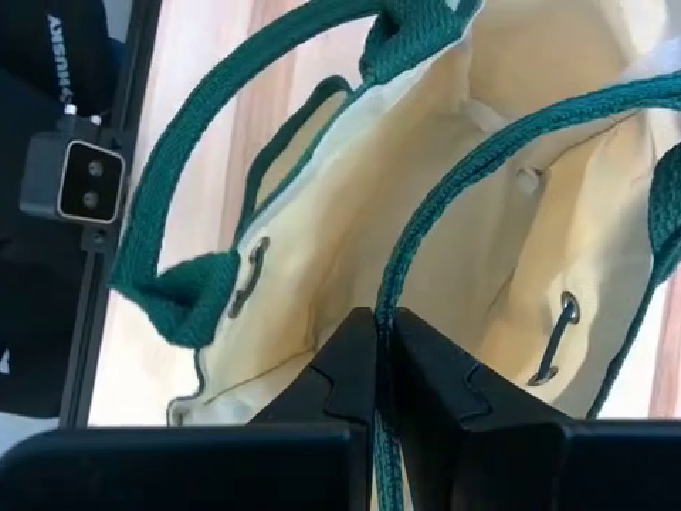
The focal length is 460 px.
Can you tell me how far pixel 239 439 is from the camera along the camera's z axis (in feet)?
0.116

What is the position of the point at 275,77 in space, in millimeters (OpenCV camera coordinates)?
(-39, -109, 281)

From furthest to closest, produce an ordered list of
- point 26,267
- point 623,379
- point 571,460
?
point 26,267 > point 623,379 > point 571,460

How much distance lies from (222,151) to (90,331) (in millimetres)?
143

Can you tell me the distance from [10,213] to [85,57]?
0.729 ft

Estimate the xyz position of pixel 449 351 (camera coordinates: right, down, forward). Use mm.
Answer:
(19, 16, 79)

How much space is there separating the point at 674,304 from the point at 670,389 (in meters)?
0.044

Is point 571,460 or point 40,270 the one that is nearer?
point 571,460

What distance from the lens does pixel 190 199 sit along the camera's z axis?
0.288 m

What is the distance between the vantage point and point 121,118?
0.293 m

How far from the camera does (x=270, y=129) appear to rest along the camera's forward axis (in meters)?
0.280

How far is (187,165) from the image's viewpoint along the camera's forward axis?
0.947 ft

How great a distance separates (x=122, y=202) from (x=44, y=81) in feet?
1.277

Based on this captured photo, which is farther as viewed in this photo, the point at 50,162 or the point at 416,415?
the point at 50,162

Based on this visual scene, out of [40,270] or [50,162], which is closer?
[50,162]

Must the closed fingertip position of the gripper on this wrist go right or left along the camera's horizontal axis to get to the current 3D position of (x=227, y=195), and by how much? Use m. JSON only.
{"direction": "left", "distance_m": 0.081}

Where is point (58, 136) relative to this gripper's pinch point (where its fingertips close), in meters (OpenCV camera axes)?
(-0.163, -0.081, 0.138)

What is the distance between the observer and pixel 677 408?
0.774 ft

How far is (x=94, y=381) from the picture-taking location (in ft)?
0.967

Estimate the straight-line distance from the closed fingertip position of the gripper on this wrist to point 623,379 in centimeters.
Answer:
19.7

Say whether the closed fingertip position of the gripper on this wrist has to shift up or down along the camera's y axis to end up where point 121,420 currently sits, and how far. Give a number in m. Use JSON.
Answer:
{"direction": "down", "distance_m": 0.086}

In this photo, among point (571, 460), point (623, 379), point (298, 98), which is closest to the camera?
point (571, 460)

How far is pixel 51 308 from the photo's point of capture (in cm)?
51.4

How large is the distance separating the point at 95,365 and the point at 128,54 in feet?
0.656

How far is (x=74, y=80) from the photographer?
55.9 cm

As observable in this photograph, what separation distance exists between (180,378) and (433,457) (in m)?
0.248

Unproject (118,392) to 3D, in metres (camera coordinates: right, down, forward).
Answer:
(-0.140, 0.086, 0.292)
